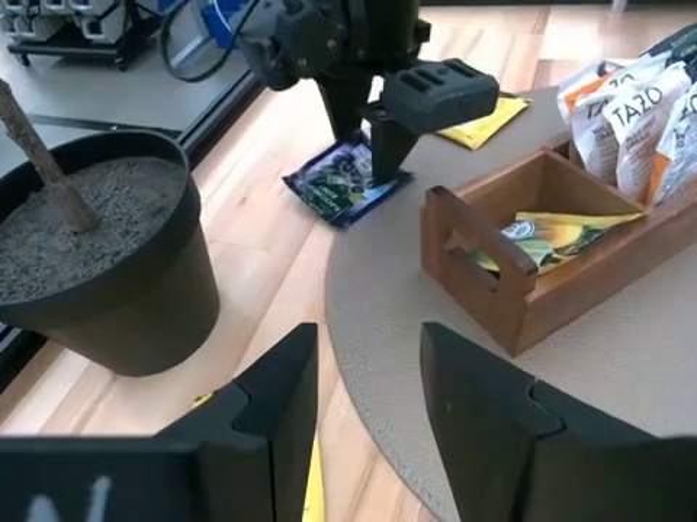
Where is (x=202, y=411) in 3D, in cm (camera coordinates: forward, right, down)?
(6.4, -2.0, 2.1)

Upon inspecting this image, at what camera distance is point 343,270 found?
0.296m

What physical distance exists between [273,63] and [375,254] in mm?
128

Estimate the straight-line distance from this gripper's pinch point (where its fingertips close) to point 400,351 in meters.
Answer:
0.149

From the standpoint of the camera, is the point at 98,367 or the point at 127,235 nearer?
the point at 127,235

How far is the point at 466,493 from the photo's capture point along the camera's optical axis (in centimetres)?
8.1

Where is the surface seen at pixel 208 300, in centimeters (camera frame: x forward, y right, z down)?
(26.7, -8.1, 2.3)

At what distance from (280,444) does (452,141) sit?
0.337 meters

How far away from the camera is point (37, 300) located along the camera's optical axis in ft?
0.590

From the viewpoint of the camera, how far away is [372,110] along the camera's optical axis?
0.286m

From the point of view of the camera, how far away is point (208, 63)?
8.189 ft

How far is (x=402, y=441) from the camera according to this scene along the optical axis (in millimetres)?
222

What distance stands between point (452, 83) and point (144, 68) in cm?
283.3

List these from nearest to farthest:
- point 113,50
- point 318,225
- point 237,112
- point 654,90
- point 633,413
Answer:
point 633,413 < point 654,90 < point 318,225 < point 237,112 < point 113,50

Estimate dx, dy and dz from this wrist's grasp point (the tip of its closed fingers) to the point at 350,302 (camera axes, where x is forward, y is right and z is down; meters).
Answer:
(0.171, -0.005, 0.005)

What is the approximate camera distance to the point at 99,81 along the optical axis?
2580mm

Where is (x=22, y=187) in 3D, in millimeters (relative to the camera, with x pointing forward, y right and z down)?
(250, -179, -40)

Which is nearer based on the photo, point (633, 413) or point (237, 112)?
point (633, 413)

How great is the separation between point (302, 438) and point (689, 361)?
0.743 ft

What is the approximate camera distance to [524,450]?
62 millimetres

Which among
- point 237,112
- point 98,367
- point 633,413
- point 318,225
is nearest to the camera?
point 633,413

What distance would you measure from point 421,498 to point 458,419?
5.62 inches

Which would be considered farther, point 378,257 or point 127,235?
point 378,257

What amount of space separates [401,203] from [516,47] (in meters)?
0.237

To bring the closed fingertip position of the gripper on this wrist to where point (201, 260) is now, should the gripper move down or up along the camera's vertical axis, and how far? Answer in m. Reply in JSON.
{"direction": "up", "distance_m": 0.020}

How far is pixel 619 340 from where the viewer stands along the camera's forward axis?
242 millimetres

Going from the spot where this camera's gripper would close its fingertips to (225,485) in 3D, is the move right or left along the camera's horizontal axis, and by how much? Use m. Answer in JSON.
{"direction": "left", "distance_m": 0.016}
